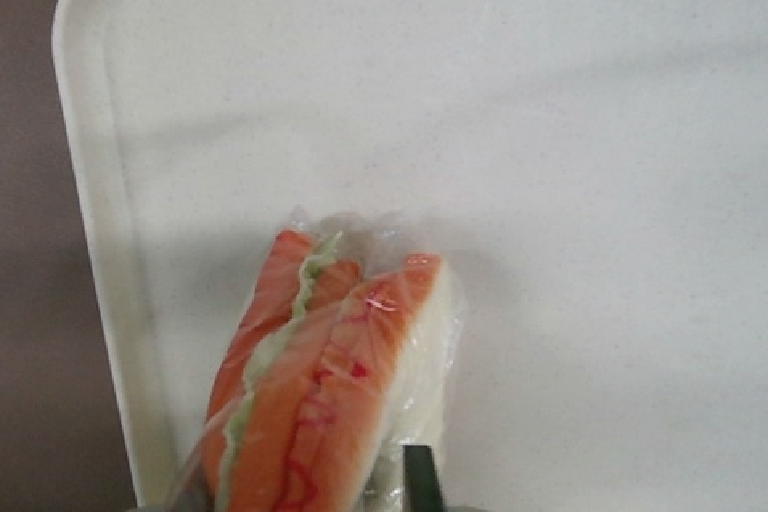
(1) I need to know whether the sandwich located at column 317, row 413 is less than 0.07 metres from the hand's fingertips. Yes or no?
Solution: Yes
